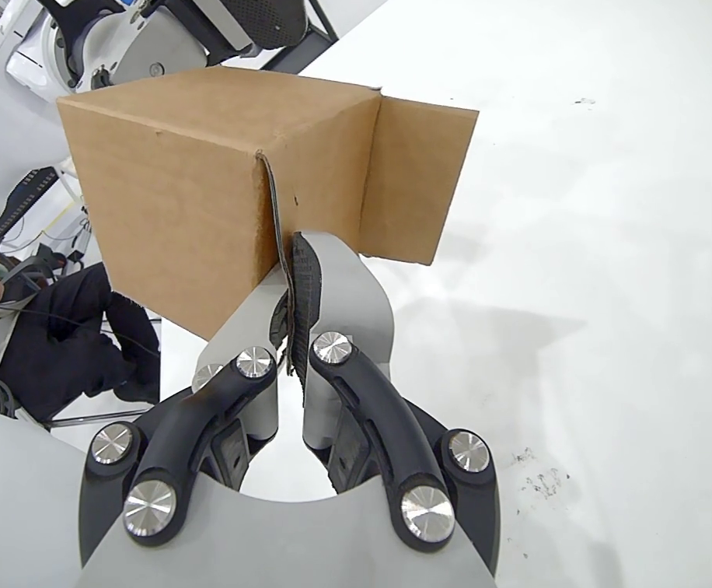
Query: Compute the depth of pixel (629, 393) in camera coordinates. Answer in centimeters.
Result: 20.4cm
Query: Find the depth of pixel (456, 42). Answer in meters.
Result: 0.390m
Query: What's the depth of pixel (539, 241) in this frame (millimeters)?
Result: 260mm
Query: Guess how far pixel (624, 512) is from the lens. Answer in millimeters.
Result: 187mm
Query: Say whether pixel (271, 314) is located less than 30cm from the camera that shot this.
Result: yes
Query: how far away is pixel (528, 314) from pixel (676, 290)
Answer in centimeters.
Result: 7.6cm
